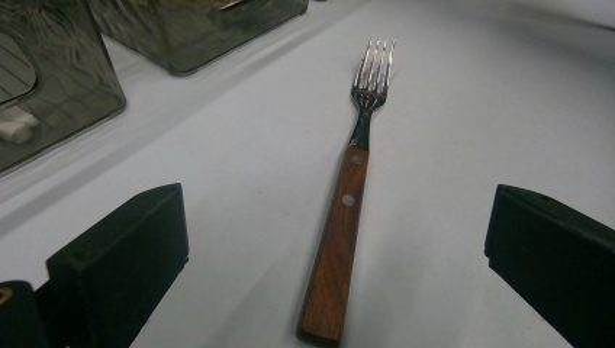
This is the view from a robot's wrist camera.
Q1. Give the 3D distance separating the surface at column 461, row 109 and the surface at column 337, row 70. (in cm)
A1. 9.3 centimetres

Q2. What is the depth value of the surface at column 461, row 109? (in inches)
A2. 8.7 inches

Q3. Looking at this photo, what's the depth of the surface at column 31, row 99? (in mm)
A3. 140 millimetres

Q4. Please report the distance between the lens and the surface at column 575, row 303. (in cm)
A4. 6.3 centimetres

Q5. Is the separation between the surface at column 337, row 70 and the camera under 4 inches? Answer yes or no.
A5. No

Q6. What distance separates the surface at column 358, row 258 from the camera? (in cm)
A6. 14.0 centimetres

